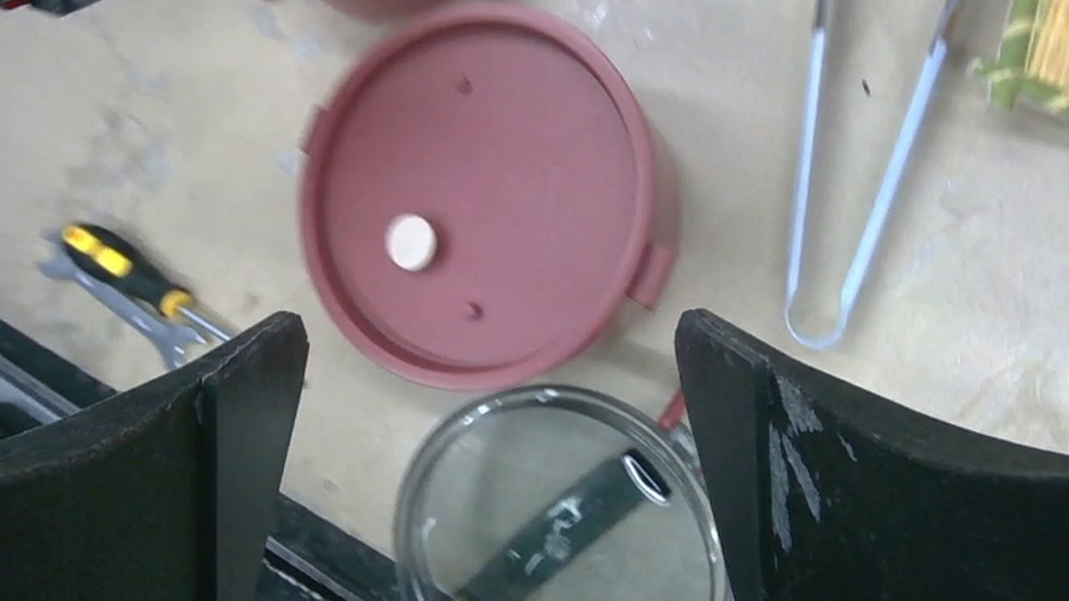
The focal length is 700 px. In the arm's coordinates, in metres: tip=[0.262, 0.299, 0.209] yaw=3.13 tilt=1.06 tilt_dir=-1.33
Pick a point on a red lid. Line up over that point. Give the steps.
Red lid: pixel (480, 143)
Spot straight below the gripper: (664, 356)
Gap right in the image: about -0.049 m
Gap up in the image: about 0.080 m
Image right, in the arm's axes = (cos(yaw), sin(yaw)) = (cos(3.13), sin(3.13)) = (-1.000, 0.012)
Image up, in the arm's axes = (-sin(yaw), cos(yaw)) = (-0.012, -1.000)
Move = gap right * image right + gap up * image up = -0.049 * (-1.000, 0.012) + 0.080 * (-0.012, -1.000) = (0.048, -0.081) m
Goal = tip + move = (0.262, 0.299) + (0.048, -0.081) = (0.310, 0.218) m
Distance to move = sqrt(0.048^2 + (-0.081)^2) = 0.094 m
Lined up already (within 0.02 m)? 0.094 >= 0.02, so no
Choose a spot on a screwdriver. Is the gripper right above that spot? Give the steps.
Screwdriver: pixel (106, 257)
Spot straight below the gripper: (664, 356)
Gap right in the image: about -0.337 m
Gap up in the image: about 0.063 m
Image right, in the arm's axes = (cos(yaw), sin(yaw)) = (cos(3.13), sin(3.13)) = (-1.000, 0.012)
Image up, in the arm's axes = (-sin(yaw), cos(yaw)) = (-0.012, -1.000)
Move = gap right * image right + gap up * image up = -0.337 * (-1.000, 0.012) + 0.063 * (-0.012, -1.000) = (0.336, -0.067) m
Goal = tip + move = (0.262, 0.299) + (0.336, -0.067) = (0.598, 0.232) m
Distance to move = sqrt(0.336^2 + (-0.067)^2) = 0.343 m
Lined up (within 0.02 m)? 0.343 >= 0.02, so no
